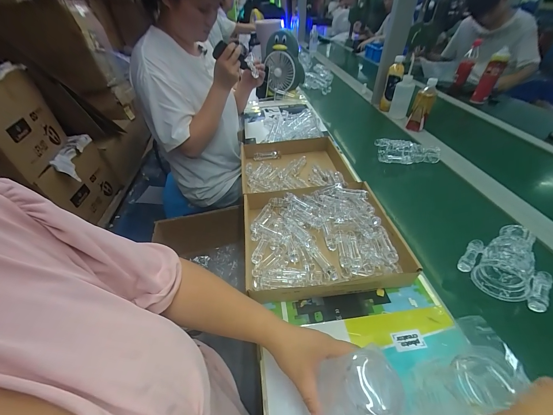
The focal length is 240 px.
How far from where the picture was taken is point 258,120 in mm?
1076

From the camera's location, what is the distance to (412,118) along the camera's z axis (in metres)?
0.93

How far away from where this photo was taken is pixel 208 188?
0.95 meters

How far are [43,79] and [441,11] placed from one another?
2253mm

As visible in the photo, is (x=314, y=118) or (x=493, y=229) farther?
(x=314, y=118)

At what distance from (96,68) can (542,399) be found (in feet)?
7.84

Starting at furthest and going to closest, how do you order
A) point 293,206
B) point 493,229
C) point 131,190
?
1. point 131,190
2. point 493,229
3. point 293,206

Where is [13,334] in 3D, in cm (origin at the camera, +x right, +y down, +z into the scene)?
(-16.9, 8.2, 15.4)

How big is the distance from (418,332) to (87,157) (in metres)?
1.92

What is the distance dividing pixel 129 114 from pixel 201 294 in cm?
216.2

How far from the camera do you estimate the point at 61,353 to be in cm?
16.7

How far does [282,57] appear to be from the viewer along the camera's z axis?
113.0cm

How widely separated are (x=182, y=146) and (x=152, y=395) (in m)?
0.70

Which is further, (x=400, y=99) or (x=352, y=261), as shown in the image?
(x=400, y=99)

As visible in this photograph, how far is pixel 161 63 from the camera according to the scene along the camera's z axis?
0.66m

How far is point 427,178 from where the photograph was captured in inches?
29.57

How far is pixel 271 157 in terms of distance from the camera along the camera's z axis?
2.694 feet

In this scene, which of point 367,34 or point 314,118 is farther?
point 367,34

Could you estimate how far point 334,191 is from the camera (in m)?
0.58

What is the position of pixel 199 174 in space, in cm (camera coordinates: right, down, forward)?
(-29.3, -12.8, 91.5)

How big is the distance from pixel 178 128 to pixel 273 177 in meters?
0.32

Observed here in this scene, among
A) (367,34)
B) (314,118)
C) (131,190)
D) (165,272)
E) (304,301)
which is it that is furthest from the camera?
(367,34)

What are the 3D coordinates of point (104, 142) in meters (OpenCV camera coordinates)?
(-1.114, -0.422, 1.547)
